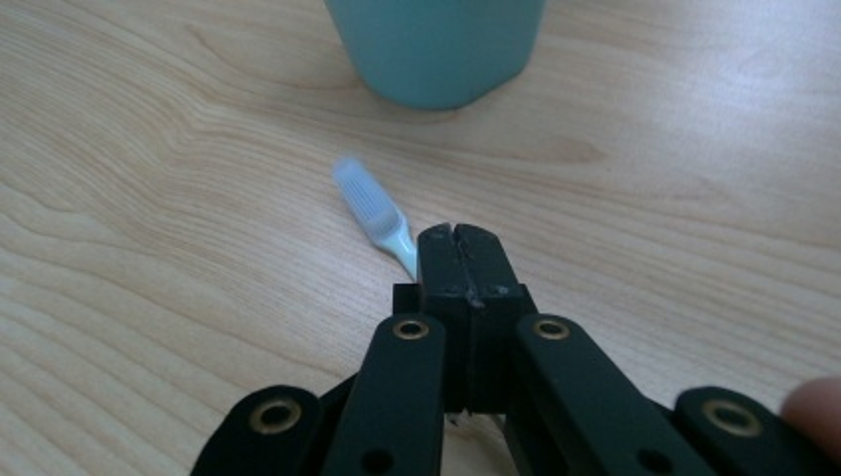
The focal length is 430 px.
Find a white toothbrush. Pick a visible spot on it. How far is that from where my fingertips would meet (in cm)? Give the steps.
Where the fingertips would meet: at (453, 262), depth: about 11.2 cm
White toothbrush: at (373, 215), depth: about 13.2 cm
Ahead = object depth - fingertip depth = 13.2 - 11.2 = 2.0 cm
Right of the fingertips: about -2.3 cm
Down from the fingertips: about -1.3 cm
Distance = sqrt(ahead^2 + right^2 + down^2) = sqrt(2.0^2 + (-2.3)^2 + (-1.3)^2) = 3.3 cm
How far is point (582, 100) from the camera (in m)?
0.148
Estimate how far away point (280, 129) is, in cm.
15.9
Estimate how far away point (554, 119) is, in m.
0.145
